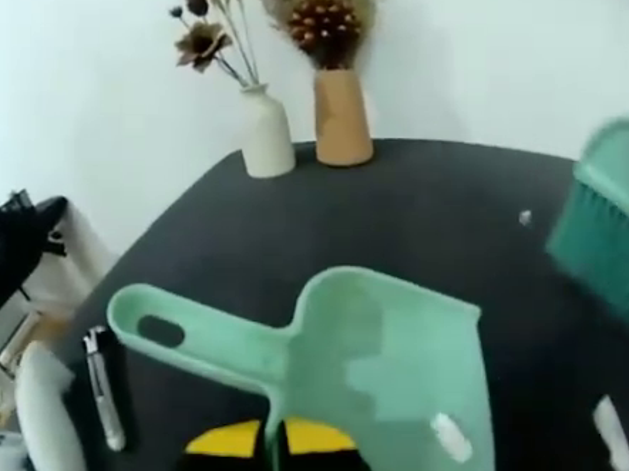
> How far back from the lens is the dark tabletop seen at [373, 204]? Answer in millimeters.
324 millimetres
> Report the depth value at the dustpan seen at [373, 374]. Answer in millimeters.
136 millimetres
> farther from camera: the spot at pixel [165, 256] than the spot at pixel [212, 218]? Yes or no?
no
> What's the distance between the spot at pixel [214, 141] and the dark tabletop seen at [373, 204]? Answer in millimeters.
420 millimetres
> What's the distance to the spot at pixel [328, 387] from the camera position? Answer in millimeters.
126 millimetres
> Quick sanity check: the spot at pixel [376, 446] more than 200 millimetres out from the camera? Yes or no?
no
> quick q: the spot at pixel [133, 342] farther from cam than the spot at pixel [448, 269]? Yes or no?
no
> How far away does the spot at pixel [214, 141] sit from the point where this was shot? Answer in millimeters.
595 millimetres
